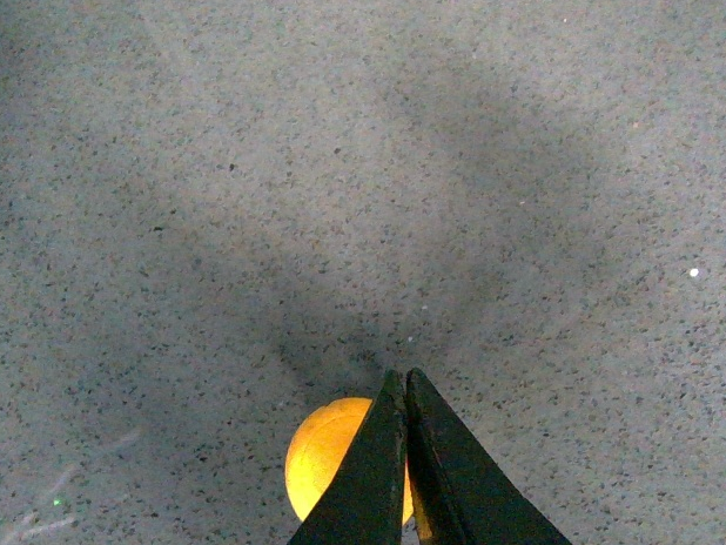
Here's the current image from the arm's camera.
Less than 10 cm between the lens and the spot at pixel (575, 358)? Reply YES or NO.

NO

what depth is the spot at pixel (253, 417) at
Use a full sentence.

Relative to the camera, the spot at pixel (253, 417) sits at a depth of 20.2 cm.

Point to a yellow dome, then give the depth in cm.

(325, 461), 13.1 cm

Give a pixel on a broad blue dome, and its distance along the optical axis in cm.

I don't see a broad blue dome.

